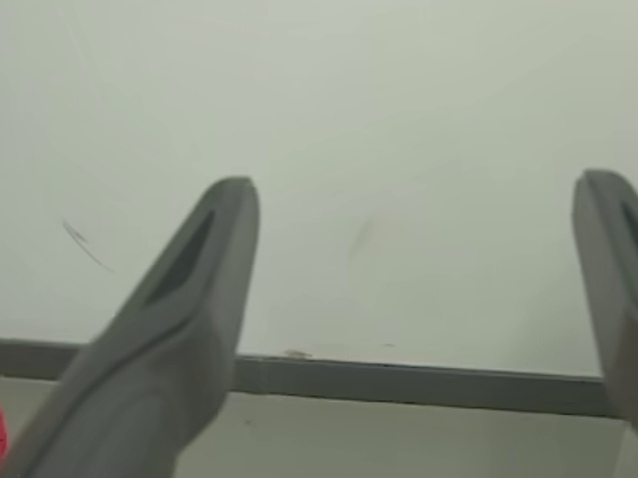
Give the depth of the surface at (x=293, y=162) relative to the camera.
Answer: roughly 64 centimetres
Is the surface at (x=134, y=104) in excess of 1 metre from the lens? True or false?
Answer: false
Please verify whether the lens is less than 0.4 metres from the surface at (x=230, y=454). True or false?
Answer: false
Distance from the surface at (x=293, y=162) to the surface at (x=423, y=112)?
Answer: roughly 11 centimetres
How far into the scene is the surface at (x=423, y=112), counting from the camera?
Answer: roughly 59 centimetres
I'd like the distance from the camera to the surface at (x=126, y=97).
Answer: roughly 64 centimetres
